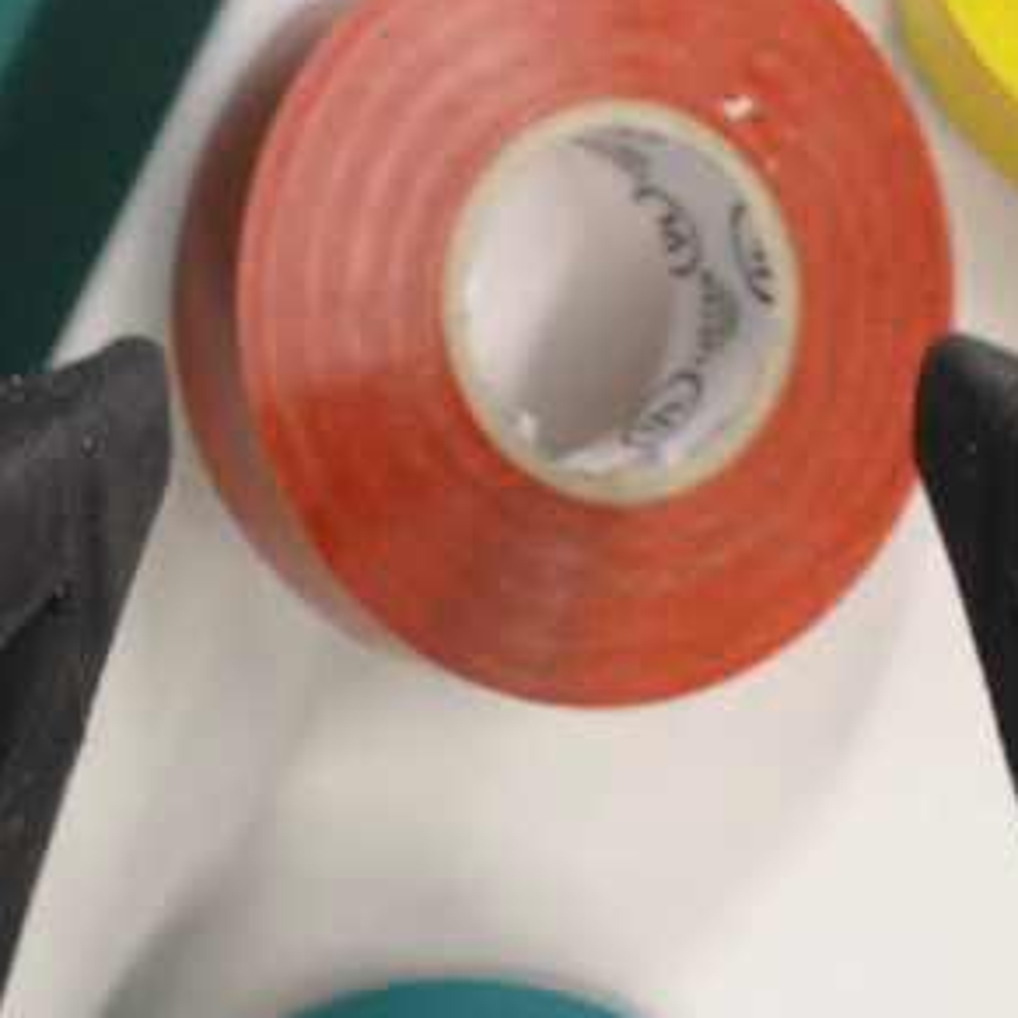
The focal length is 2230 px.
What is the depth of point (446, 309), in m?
0.194
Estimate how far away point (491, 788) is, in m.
0.223
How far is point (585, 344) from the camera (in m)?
0.229
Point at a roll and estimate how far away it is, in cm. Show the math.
Position in the image: (613, 36)
Edge pixels: (287, 579), (872, 53)
Apparent size = sqrt((872 - 287)**2 + (579 - 53)**2) = 787 px
Real size ~ 7.4 cm
Distance from the camera = focal length * real size / apparent size = 2230 * 7.4 / 787 = 21.0 cm
